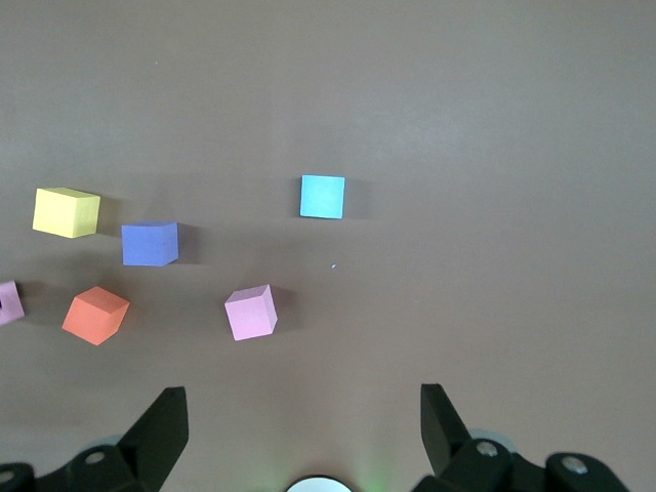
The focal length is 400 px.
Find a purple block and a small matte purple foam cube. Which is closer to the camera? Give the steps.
Purple block: at (12, 312), depth ~ 65.4 cm
Small matte purple foam cube: at (249, 306), depth ~ 58.9 cm
Compare the depths: 58.9 < 65.4
Answer: small matte purple foam cube
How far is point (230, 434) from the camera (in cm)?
70.9
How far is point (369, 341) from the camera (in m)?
0.665
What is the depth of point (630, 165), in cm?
59.5
